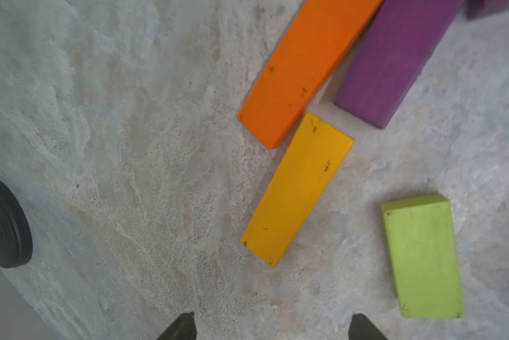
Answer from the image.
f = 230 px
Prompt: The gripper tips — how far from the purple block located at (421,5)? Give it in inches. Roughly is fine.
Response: approximately 5 inches

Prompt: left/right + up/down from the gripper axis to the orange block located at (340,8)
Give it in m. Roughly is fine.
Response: 0.03 meters to the right, then 0.11 meters up

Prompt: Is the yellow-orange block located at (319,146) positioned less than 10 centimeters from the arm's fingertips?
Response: yes

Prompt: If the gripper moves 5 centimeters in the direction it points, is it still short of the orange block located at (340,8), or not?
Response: yes

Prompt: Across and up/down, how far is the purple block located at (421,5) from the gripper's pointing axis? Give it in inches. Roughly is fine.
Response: 2 inches to the right, then 4 inches up

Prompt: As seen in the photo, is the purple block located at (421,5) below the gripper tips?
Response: no

